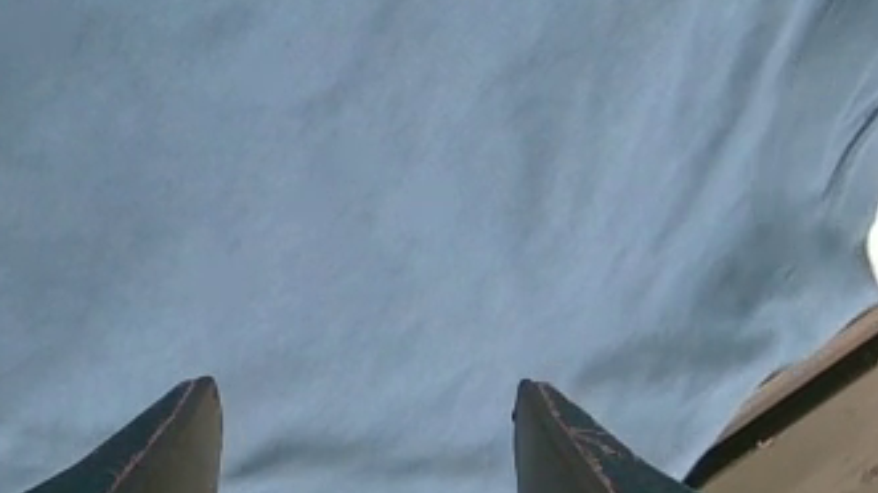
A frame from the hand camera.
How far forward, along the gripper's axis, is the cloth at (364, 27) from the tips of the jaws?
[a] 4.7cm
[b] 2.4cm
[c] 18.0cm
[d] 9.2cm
[d] 9.2cm

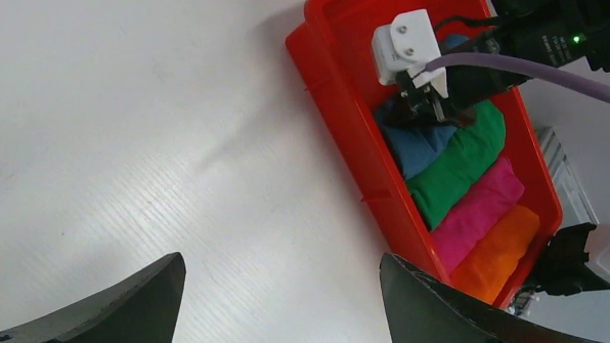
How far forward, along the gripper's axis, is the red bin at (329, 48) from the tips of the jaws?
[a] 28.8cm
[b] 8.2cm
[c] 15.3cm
[a] 28.8cm

